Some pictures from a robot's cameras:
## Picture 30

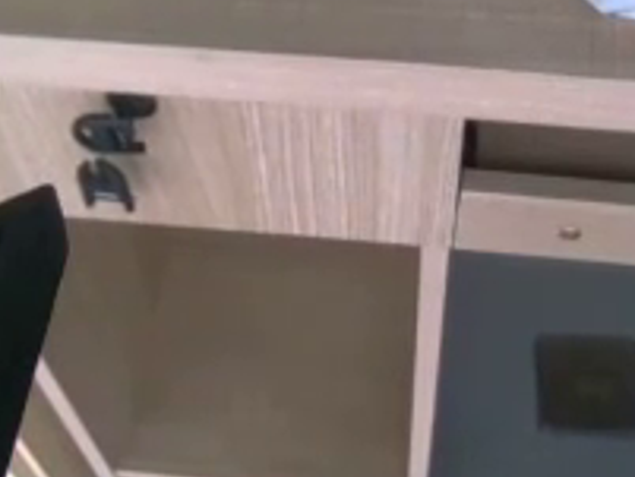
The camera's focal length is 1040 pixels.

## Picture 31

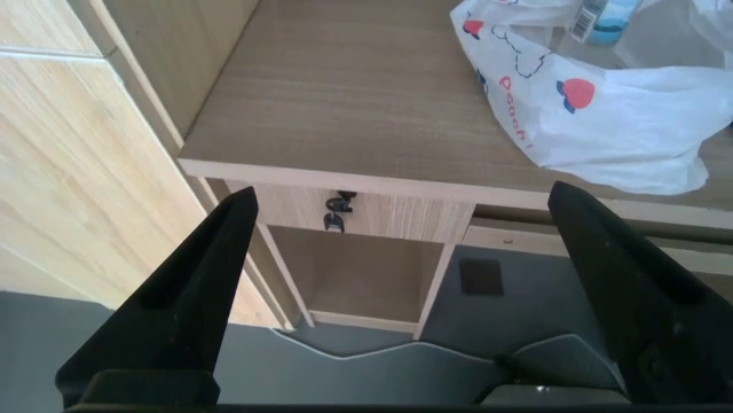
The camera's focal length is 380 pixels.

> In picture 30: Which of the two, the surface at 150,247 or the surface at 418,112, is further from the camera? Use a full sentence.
Ranking the surface at 150,247 and the surface at 418,112 by depth, the farther comes out as the surface at 150,247.
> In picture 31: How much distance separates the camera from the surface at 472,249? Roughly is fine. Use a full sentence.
The distance from the camera to the surface at 472,249 is 1133 millimeters.
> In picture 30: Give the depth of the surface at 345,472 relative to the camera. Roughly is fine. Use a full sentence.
The range from the camera to the surface at 345,472 is 943 millimeters.
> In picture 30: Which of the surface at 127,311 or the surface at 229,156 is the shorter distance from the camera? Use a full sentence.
Between the surface at 127,311 and the surface at 229,156, the one more in the foreground is the surface at 229,156.
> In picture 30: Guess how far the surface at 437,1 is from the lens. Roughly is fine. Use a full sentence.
The range from the camera to the surface at 437,1 is 421 millimeters.
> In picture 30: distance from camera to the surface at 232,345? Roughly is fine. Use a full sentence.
The surface at 232,345 sits 1016 millimeters from the camera.
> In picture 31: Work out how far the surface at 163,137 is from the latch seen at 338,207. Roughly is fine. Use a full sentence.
A string stretched from the surface at 163,137 to the latch seen at 338,207 would measure 197 millimeters.
